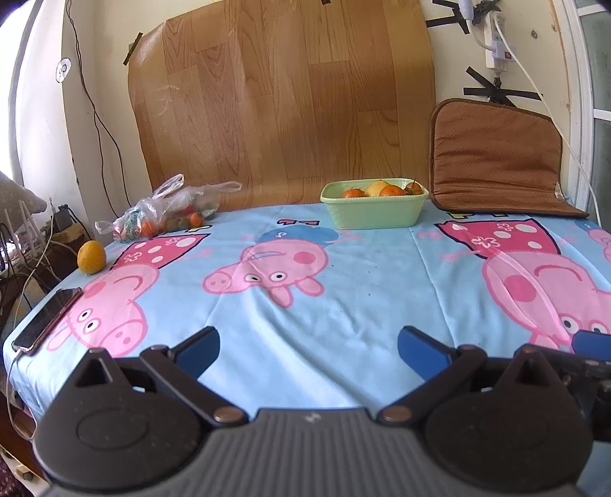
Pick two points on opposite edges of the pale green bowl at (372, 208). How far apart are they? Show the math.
Actual size ≈ 15.5 cm
Edge pixels: (325, 205), (425, 201)
Size in the image = √((425 − 325)² + (205 − 201)²) = 100 px
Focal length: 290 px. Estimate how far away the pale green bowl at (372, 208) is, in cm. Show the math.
Depth = focal length × actual size ÷ size in the image = 290 × 15.5 ÷ 100 = 45.0 cm
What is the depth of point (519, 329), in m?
0.206
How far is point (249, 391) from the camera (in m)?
0.200
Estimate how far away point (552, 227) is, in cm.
36.4
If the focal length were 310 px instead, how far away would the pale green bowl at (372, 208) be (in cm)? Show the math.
Depth = focal length × actual size ÷ size in the image = 310 × 15.5 ÷ 100 = 48.0 cm
